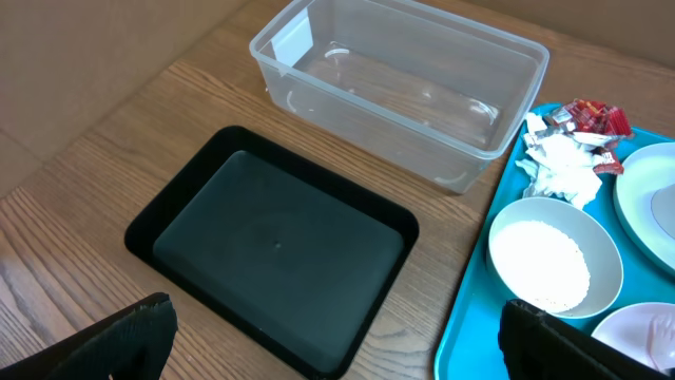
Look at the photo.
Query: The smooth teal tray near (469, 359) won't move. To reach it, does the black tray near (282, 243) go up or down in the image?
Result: down
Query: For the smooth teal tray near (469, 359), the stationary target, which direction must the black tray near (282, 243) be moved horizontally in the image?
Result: right
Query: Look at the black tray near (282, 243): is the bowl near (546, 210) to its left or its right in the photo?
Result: right
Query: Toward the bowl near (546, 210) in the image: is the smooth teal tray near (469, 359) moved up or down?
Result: up
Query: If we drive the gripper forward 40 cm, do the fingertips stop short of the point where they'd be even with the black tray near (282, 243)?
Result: No.
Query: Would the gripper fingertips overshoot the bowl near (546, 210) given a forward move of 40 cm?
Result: Yes.
